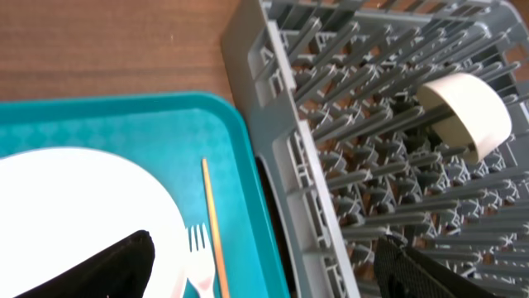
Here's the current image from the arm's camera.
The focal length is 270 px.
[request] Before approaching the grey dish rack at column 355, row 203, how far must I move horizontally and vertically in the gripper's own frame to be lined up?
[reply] 10.0 cm to the right / 11.1 cm down
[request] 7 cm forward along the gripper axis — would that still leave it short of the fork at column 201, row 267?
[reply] yes
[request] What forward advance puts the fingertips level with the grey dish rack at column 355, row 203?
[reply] 16.9 cm
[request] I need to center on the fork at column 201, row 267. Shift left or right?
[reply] left
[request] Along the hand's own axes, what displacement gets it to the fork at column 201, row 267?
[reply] 5.7 cm to the left / 12.9 cm down / 9.9 cm forward
